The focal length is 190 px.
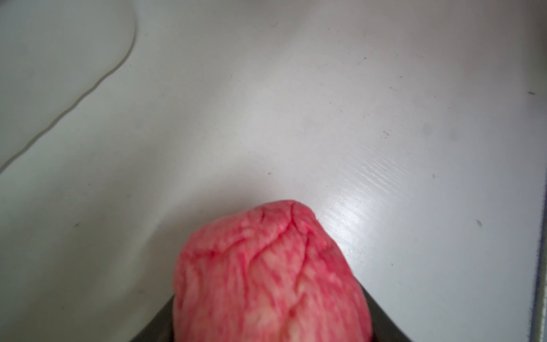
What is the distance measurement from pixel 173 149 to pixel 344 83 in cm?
13.1

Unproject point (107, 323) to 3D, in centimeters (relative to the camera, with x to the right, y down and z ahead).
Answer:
(-8.2, 7.1, 9.4)

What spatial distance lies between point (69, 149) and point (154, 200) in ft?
0.184

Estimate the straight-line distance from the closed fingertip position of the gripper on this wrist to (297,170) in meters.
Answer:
0.061

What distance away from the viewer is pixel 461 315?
0.120m

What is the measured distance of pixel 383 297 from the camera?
11.6 cm

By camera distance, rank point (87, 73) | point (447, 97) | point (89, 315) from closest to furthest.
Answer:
1. point (89, 315)
2. point (87, 73)
3. point (447, 97)

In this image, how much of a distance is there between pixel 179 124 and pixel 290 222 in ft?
0.308

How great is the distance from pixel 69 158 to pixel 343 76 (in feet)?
0.613

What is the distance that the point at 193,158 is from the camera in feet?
0.388

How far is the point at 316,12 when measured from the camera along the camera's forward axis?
16.1cm

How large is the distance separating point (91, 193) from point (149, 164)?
33 millimetres

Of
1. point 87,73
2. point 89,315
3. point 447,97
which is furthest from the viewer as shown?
point 447,97

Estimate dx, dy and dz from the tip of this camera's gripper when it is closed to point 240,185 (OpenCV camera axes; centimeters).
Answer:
(-2.0, -4.1, 2.3)

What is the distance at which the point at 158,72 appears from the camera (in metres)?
0.128

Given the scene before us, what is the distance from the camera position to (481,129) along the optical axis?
0.158 m

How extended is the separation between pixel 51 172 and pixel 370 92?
0.212 m

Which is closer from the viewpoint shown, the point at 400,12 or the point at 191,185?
the point at 191,185

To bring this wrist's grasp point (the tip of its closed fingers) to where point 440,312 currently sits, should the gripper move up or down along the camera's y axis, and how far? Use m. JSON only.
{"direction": "down", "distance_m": 0.033}

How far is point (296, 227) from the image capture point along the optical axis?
73mm

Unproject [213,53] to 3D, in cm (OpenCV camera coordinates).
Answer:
(-4.3, -7.8, 13.8)

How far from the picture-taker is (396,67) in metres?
0.160

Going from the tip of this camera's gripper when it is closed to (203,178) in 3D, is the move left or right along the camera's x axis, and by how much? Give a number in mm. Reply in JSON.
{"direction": "left", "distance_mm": 42}

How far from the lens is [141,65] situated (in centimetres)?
12.8

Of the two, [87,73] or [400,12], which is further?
[400,12]

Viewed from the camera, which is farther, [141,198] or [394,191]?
[394,191]

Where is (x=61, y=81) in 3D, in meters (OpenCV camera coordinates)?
(-0.129, -0.050, 0.116)
